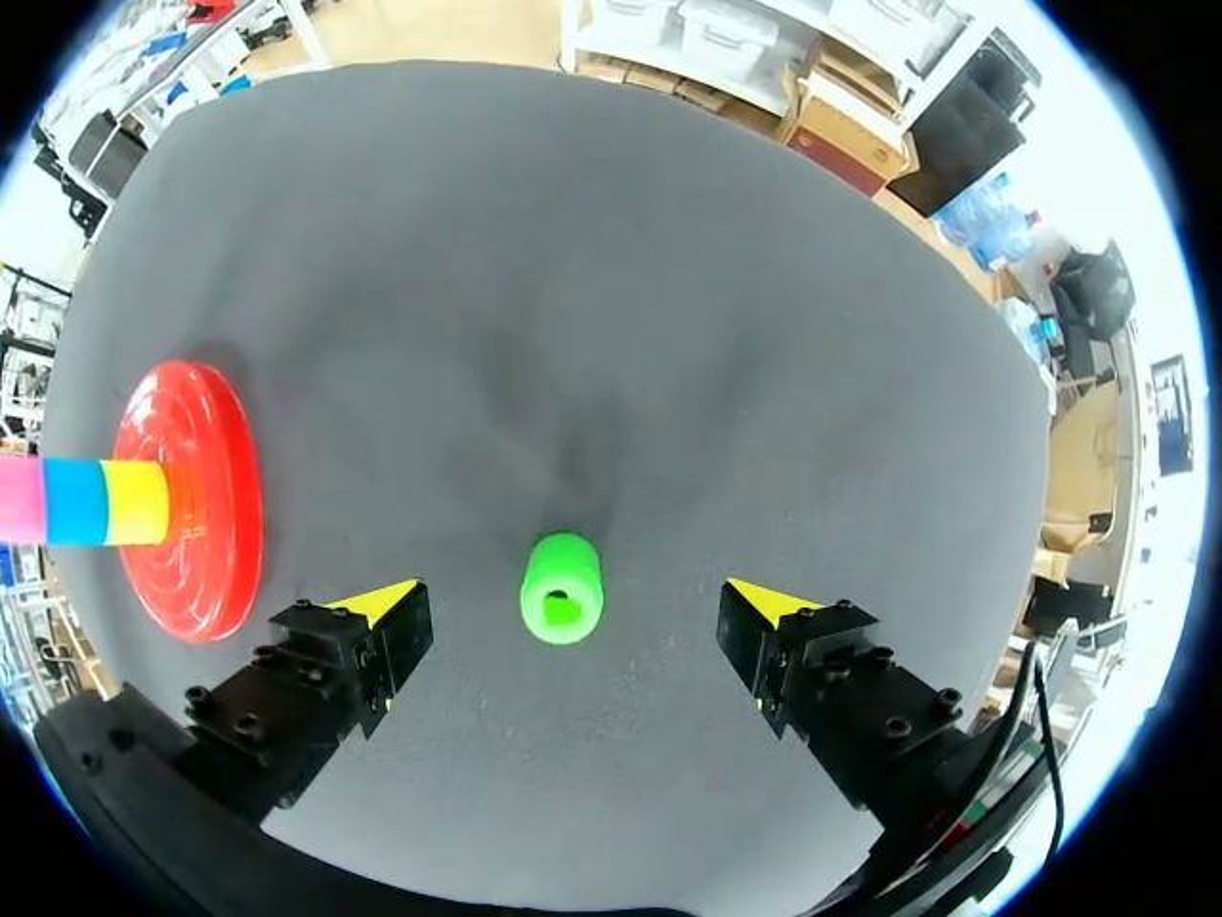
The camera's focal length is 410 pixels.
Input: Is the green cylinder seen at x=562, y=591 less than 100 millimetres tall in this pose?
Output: Yep
